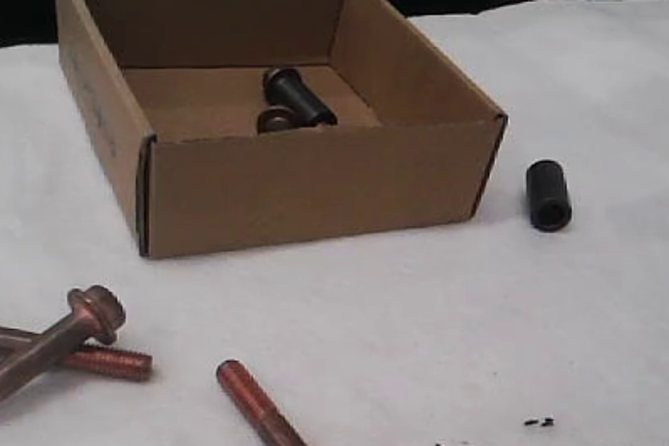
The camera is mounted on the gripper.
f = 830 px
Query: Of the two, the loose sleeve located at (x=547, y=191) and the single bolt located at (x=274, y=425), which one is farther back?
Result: The loose sleeve
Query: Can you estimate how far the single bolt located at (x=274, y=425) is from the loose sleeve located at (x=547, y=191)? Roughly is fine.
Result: 19 centimeters
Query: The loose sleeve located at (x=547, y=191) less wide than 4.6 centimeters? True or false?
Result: True
